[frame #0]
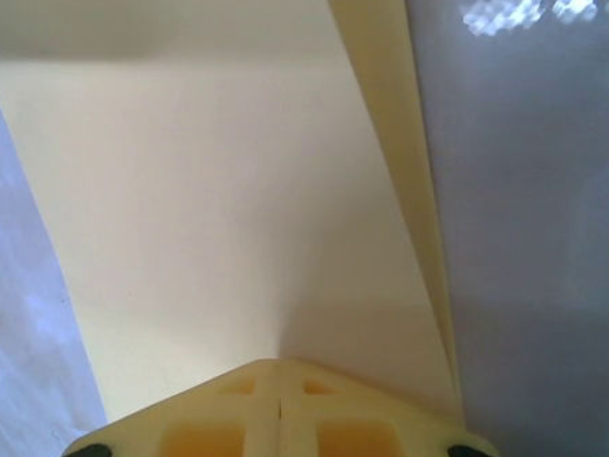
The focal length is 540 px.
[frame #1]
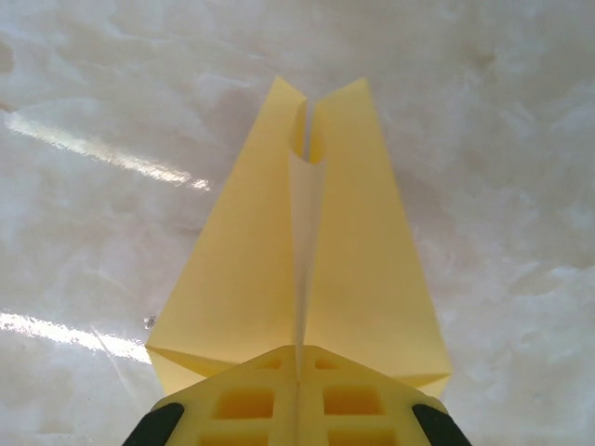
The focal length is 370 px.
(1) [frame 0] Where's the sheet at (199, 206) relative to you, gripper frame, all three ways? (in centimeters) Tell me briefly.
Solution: The fingertips need to go 1.4 centimetres to the left, 3.0 centimetres up and 1.0 centimetres forward.
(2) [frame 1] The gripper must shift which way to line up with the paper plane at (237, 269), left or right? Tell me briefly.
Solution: Left, as far as I can tell.
